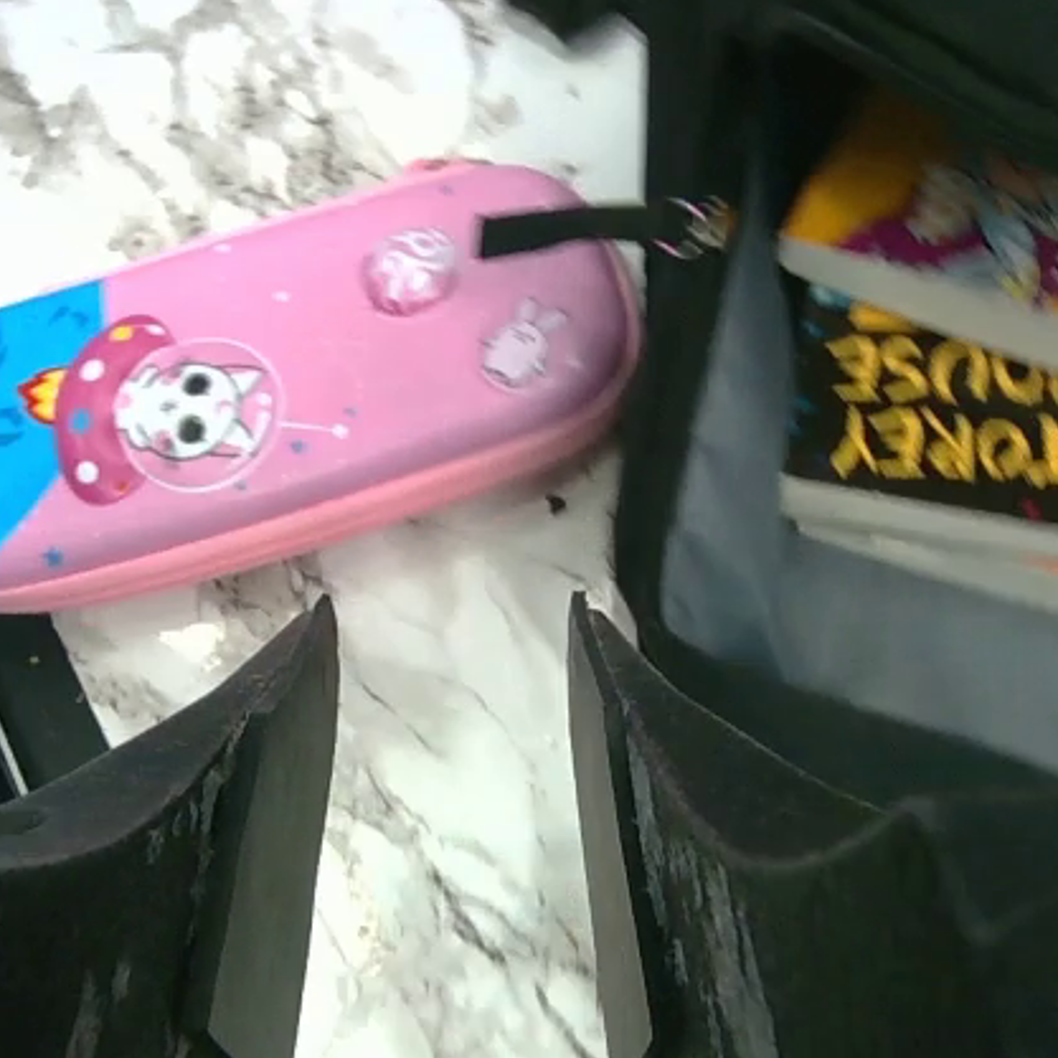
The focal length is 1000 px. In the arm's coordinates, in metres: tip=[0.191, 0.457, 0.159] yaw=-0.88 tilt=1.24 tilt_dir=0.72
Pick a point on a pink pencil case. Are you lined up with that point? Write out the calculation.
Pink pencil case: pixel (270, 409)
Where the gripper would land, going straight down: (516, 753)
Offset right in the image: about -0.065 m
Offset up in the image: about 0.090 m
Image right, in the arm's axes = (cos(yaw), sin(yaw)) = (cos(-0.88), sin(-0.88)) = (0.637, -0.771)
Image up, in the arm's axes = (-sin(yaw), cos(yaw)) = (0.771, 0.637)
Move = offset right * image right + offset up * image up = -0.065 * (0.637, -0.771) + 0.090 * (0.771, 0.637) = (0.028, 0.107) m
Goal = tip + move = (0.191, 0.457) + (0.028, 0.107) = (0.219, 0.564) m
Length of the move = sqrt(0.028^2 + 0.107^2) = 0.111 m
Lined up (within 0.02 m)? 0.111 >= 0.02, so no
